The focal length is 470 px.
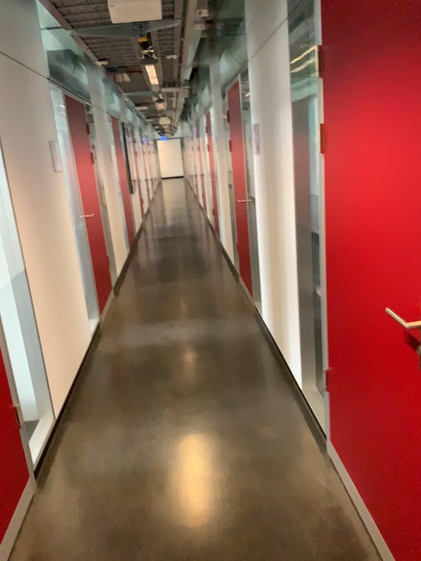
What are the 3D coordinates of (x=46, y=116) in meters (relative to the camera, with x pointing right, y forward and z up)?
(-1.10, 3.16, 1.07)

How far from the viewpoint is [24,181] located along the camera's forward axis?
2580 mm

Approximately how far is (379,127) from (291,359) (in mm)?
2045

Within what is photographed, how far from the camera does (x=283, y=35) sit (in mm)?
2416

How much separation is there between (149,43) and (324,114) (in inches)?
70.8

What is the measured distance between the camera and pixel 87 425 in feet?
9.40

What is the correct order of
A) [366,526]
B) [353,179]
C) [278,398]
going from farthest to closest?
[278,398] > [366,526] > [353,179]

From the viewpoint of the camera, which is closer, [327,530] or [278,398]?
[327,530]

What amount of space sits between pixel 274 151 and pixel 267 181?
0.25m

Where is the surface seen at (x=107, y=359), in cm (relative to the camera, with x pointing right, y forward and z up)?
(-83, 380, -69)

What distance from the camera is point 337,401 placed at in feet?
7.12

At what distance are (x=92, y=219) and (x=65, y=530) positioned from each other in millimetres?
2937

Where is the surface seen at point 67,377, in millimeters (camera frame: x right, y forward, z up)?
(-944, 3121, -685)

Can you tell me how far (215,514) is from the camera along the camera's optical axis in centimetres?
208

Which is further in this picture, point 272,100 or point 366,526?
point 272,100

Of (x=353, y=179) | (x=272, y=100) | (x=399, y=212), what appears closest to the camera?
(x=399, y=212)

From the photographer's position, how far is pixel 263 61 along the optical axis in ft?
10.0

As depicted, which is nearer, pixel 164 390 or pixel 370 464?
pixel 370 464

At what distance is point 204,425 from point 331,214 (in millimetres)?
1486

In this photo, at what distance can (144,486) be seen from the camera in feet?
7.53

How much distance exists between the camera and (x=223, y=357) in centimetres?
367

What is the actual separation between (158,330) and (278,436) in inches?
78.0

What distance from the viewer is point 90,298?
4.21 metres
